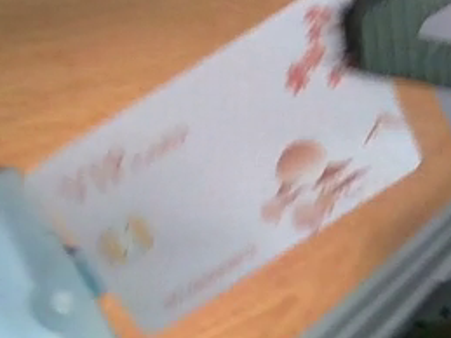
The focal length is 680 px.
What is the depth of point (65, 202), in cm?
15.8
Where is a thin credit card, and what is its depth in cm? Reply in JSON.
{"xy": [260, 145], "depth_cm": 16.1}
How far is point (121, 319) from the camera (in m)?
0.32
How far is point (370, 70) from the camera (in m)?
0.15
